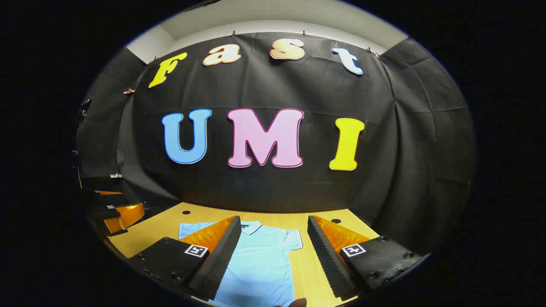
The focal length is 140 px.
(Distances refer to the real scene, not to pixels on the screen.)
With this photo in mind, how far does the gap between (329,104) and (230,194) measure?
0.732m

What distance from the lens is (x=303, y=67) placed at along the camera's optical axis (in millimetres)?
550

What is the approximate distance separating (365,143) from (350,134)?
0.112 meters

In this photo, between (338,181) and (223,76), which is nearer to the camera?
(223,76)

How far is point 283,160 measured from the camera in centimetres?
64.6

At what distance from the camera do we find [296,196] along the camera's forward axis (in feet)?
2.273

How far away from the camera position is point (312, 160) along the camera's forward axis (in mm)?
645

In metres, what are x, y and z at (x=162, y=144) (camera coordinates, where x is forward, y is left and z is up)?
(0.556, 0.596, 0.076)

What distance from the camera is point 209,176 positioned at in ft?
2.177

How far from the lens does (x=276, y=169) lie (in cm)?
65.6

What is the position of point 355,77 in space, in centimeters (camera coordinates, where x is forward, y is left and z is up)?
(54.5, -46.2, 51.2)

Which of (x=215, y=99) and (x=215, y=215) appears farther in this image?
(x=215, y=215)

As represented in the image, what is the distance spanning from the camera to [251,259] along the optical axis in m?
0.316

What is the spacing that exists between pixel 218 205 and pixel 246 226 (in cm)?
25.4

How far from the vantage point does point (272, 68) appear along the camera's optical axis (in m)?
0.553

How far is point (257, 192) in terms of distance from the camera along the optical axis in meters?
0.688

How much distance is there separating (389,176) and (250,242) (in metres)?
0.886

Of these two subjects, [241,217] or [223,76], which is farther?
[241,217]

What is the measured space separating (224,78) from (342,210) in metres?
1.047

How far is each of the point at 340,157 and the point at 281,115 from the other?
371 millimetres

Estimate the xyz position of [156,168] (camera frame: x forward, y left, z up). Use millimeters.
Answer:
(602, 701, -75)
